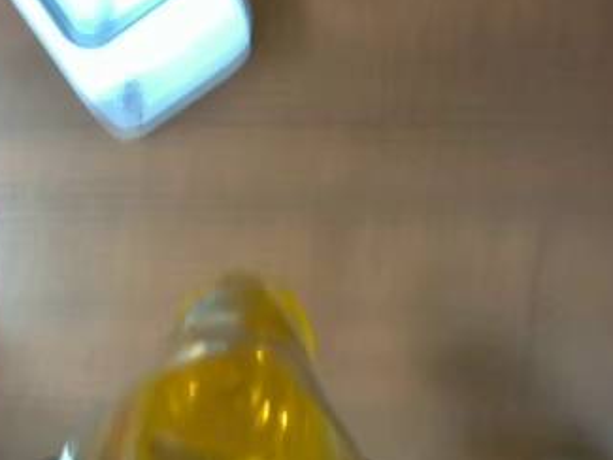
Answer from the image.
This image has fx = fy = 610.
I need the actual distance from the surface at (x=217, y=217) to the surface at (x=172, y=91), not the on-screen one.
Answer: About 7.4 cm
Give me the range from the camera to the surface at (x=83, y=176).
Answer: About 34.0 cm
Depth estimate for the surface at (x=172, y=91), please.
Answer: About 33.3 cm
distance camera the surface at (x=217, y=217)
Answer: About 34.2 cm
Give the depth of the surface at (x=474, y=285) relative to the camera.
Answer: About 34.5 cm
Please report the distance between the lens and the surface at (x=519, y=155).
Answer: About 35.0 cm
